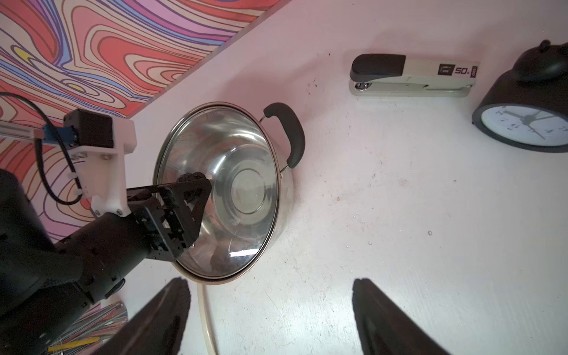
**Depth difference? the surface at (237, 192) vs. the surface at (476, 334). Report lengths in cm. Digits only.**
18.1

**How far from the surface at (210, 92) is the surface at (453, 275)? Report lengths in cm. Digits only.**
55.5

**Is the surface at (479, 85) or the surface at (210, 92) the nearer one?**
surface at (479, 85)

